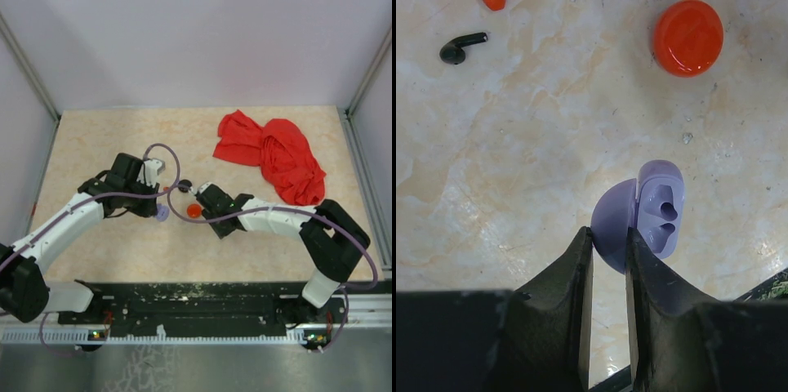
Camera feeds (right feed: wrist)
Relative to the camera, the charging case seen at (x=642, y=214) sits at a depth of 13.9 centimetres.
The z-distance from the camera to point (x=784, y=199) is 27.4 centimetres.
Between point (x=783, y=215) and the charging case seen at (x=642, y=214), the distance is 20.6 centimetres.
